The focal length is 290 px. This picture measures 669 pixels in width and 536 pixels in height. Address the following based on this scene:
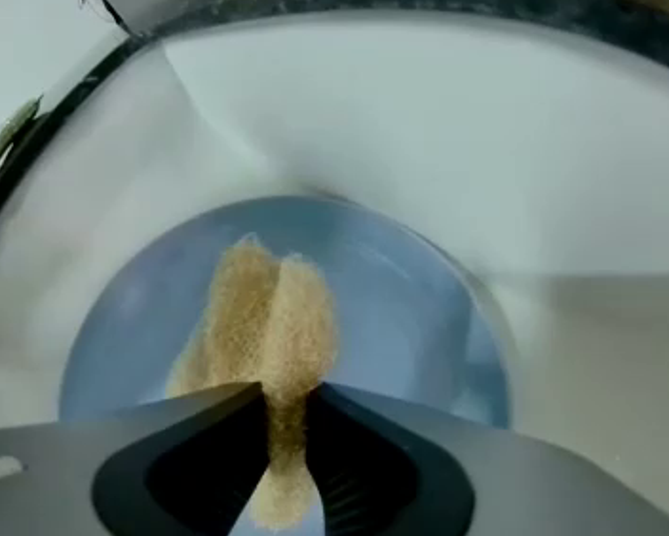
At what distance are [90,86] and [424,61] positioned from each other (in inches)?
9.19

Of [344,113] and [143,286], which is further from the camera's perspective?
[143,286]

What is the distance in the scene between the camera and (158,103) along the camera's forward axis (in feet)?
0.606

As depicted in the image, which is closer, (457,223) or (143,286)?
(457,223)

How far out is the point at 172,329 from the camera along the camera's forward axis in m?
0.177

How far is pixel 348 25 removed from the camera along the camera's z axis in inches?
3.52

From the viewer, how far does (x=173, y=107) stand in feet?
0.635

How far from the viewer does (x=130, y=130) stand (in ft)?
0.583

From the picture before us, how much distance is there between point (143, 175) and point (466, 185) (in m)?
0.229

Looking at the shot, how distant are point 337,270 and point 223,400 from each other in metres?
0.118

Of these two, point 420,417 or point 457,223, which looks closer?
point 420,417

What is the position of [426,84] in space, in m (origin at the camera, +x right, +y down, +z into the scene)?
(0.036, -0.067, 0.094)

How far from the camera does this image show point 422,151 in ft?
0.405

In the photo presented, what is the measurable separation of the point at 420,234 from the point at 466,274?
0.036 m

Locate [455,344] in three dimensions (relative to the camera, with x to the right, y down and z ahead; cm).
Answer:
(6.7, 4.3, 15.5)

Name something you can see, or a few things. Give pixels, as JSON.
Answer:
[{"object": "coarse tan sponge", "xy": [257, 324]}]

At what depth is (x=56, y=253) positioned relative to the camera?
15.8 centimetres

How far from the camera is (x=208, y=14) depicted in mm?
108
